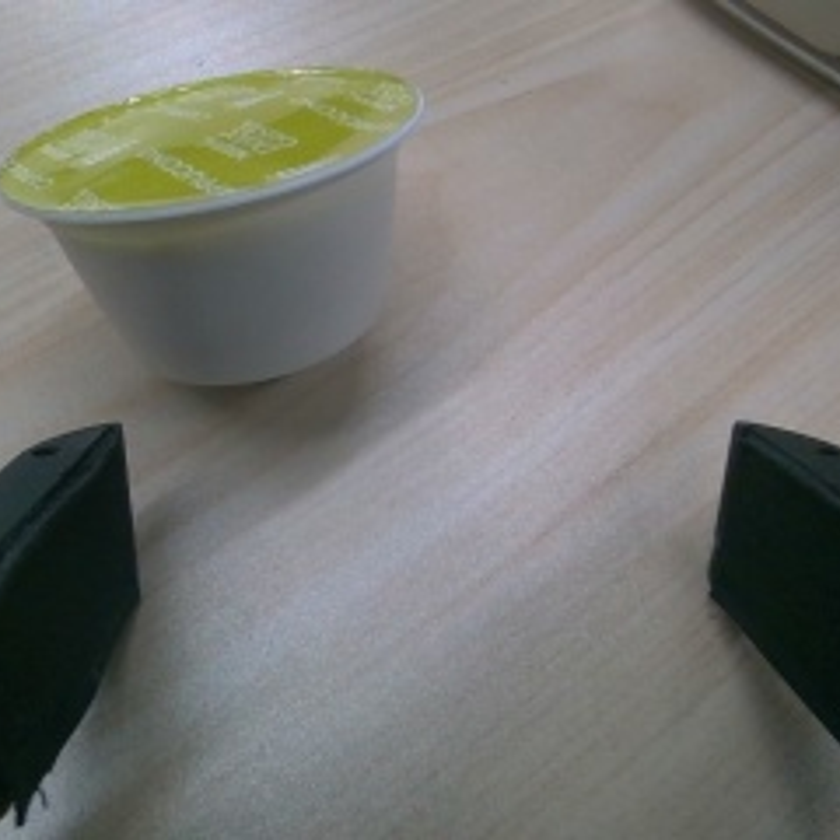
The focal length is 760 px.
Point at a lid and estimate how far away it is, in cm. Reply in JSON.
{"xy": [222, 141], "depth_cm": 8.9}
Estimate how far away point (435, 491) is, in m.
0.114
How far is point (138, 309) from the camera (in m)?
0.096
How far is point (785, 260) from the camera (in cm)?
13.4
